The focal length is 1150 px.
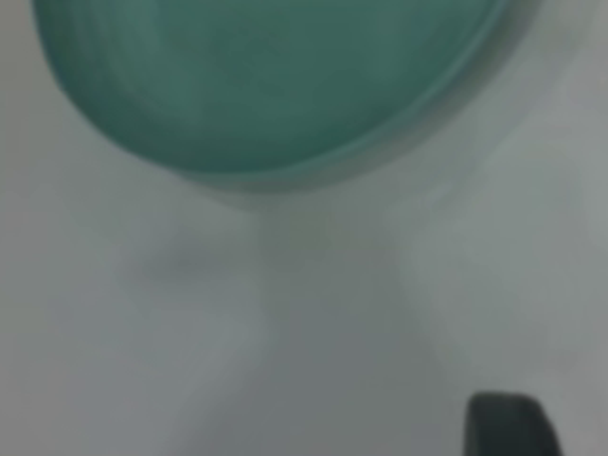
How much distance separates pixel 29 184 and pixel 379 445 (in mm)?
174

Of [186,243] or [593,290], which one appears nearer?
[593,290]

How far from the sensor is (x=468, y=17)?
36.4 centimetres

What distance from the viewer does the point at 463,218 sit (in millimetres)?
359

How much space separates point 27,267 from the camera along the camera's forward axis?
0.429 meters

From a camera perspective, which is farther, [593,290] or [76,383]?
[76,383]

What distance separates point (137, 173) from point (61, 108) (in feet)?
0.156

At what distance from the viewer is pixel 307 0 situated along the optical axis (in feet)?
1.289

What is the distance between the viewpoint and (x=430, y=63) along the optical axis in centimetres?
36.6

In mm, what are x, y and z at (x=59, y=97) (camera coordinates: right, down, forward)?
(-94, -50, 441)

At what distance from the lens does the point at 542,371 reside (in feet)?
1.109

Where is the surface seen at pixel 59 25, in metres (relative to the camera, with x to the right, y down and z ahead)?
(-0.090, -0.074, 0.419)

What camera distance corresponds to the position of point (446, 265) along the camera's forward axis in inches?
14.08

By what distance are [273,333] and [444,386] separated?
61 millimetres

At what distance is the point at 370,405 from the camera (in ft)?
1.177

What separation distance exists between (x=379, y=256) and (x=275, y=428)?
0.064 m

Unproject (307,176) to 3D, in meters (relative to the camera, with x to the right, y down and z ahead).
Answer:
(0.001, -0.017, 0.385)

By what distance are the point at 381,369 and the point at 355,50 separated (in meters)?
0.106

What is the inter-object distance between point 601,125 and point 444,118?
0.163 feet

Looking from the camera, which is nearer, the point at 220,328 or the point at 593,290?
the point at 593,290

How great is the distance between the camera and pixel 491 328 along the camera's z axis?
0.347 m
